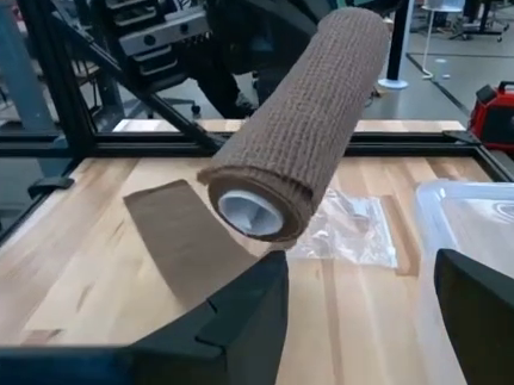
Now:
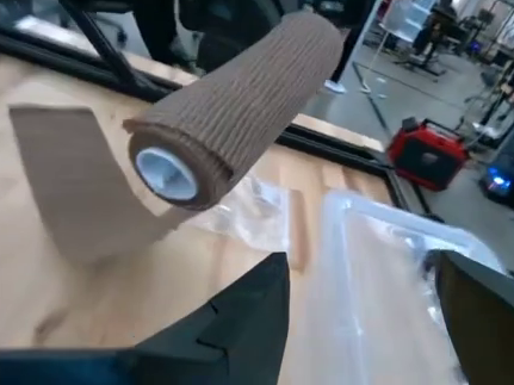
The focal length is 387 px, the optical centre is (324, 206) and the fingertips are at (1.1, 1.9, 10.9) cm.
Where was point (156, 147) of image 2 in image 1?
[233, 189]
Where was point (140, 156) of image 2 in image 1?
[221, 203]
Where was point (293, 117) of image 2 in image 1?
[358, 119]
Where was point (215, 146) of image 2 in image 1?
[285, 169]
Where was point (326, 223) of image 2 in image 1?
[424, 219]
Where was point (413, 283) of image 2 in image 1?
out of view
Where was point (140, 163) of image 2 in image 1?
[223, 210]
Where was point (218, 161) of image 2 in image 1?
[294, 183]
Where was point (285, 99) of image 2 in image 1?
[343, 100]
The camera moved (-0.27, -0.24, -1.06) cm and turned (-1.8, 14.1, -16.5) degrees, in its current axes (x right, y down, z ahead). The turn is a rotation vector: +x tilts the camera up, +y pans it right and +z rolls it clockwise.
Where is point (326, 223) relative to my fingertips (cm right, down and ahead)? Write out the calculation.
In image 1: (424, 219)
Lens distortion: small
With the camera's turn undone = (424, 219) rotated by (1.8, -14.1, 16.5) degrees = (322, 220)
Shift in x = 322 - 326 = -4 px, too small to triangulate
Estimated depth ≈ 32.6 cm
Right of the camera = (x - centre x) * depth / focal length = (326 - 324) * 32.6 / 387 = 0.2 cm
Down from the camera = (y - centre y) * depth / focal length = (223 - 206) * 32.6 / 387 = 1.4 cm
Offset = (right, down, depth) - fingertips = (0.2, 1.4, 32.6) - (1.1, 1.9, 10.9) = (-0.9, -0.5, 21.7) cm
Would the fingertips close on that exact spot? no
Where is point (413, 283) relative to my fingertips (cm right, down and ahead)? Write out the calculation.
In image 1: out of view, so can't triangulate
Estimated depth ≈ 31.4 cm
Right of the camera = (x - centre x) * depth / focal length = (413 - 324) * 31.4 / 387 = 7.2 cm
Down from the camera = (y - centre y) * depth / focal length = (283 - 206) * 31.4 / 387 = 6.2 cm
Offset = (right, down, depth) - fingertips = (7.2, 6.2, 31.4) - (1.1, 1.9, 10.9) = (6.1, 4.3, 20.5) cm
Would the fingertips close on that exact spot? no
